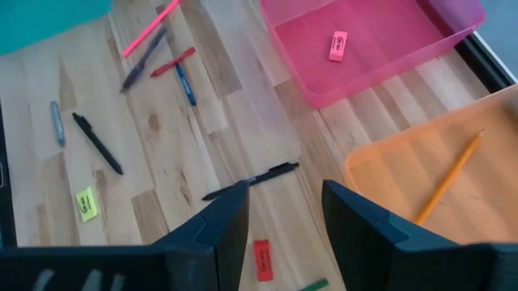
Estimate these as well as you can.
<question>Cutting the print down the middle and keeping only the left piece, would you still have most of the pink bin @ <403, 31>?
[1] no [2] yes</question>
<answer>[1]</answer>
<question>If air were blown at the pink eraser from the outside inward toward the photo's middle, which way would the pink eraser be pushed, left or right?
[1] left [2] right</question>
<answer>[1]</answer>
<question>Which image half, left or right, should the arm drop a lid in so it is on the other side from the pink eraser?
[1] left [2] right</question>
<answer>[1]</answer>
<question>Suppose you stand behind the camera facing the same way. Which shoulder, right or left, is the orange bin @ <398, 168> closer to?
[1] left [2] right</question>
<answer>[2]</answer>
